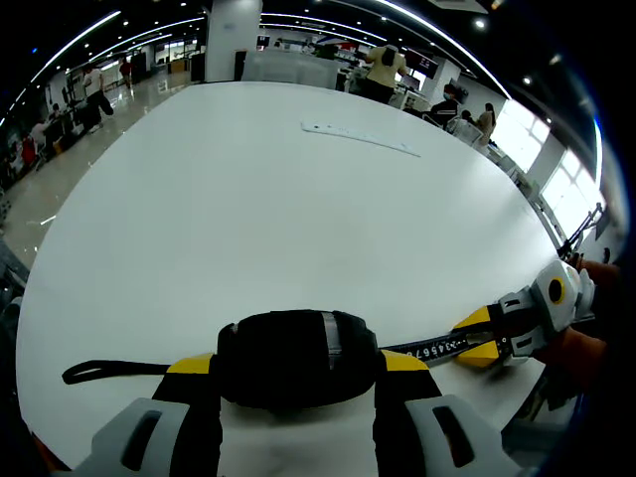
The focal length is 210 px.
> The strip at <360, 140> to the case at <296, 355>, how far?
441 mm
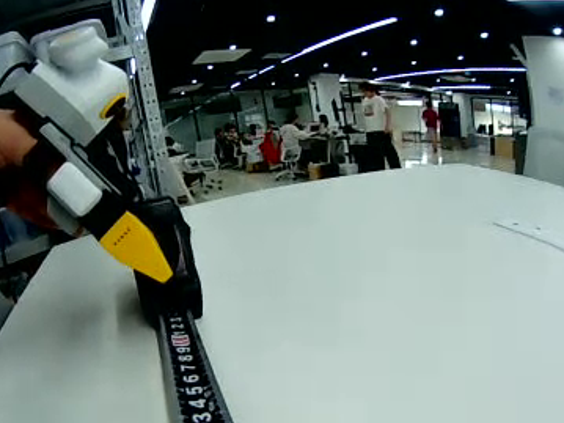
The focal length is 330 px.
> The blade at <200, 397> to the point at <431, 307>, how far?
165 mm
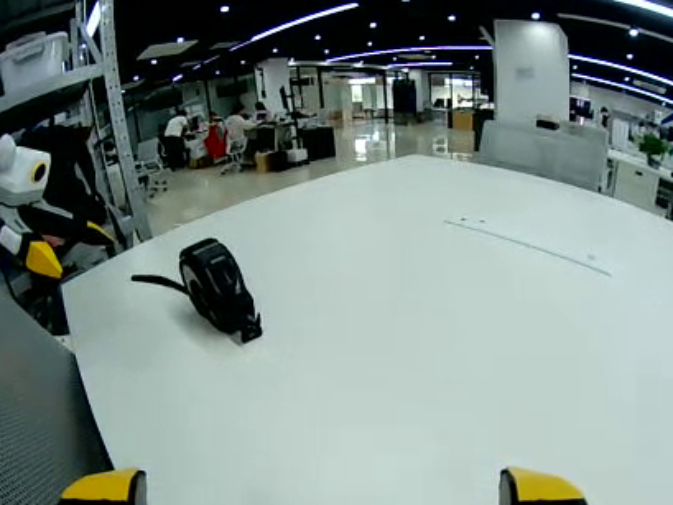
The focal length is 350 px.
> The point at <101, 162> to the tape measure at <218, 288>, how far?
1471 mm
